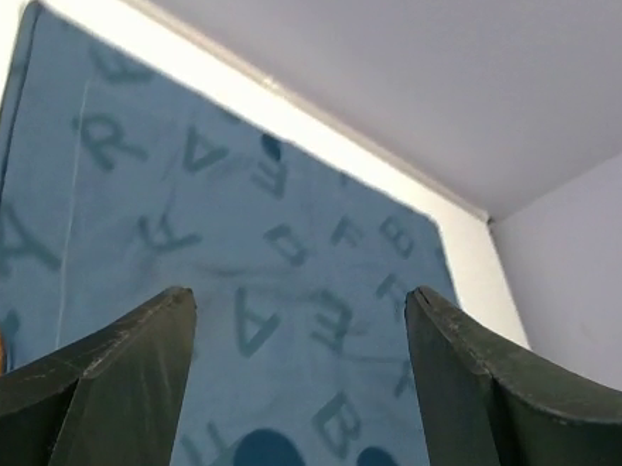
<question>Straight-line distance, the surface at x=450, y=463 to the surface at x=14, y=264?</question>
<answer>32.0 centimeters</answer>
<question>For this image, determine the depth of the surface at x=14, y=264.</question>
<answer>34.4 centimeters</answer>
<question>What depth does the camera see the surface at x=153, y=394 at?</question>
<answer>11.5 centimeters</answer>
